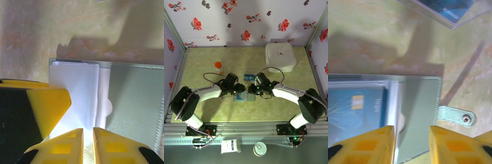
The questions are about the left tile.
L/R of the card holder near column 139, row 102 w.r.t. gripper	right
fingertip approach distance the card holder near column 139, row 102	41mm
